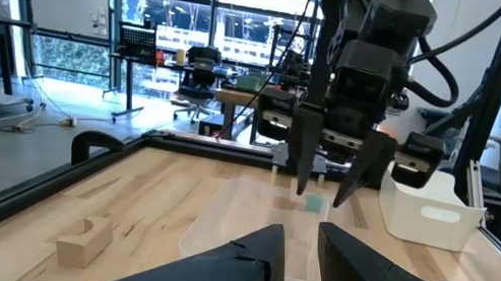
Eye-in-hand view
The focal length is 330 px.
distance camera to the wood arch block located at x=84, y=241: 35 cm
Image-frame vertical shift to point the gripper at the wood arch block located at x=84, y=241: down
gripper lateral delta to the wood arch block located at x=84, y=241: left by 21 cm
